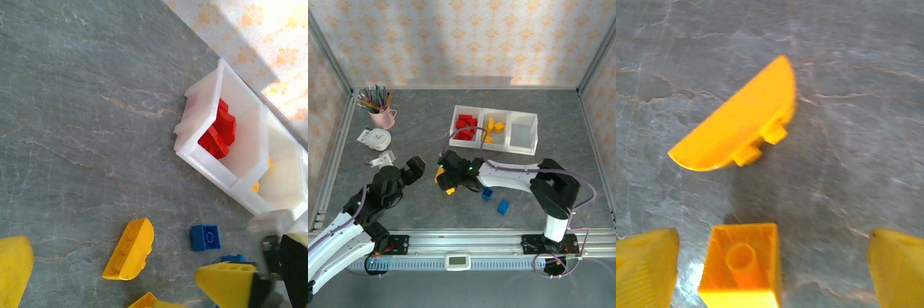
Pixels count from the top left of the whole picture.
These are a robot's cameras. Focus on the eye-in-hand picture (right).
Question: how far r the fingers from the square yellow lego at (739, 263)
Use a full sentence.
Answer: Measured from the fingertips, the square yellow lego at (739, 263) is 4 cm away.

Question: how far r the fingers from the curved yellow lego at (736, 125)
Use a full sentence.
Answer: Measured from the fingertips, the curved yellow lego at (736, 125) is 5 cm away.

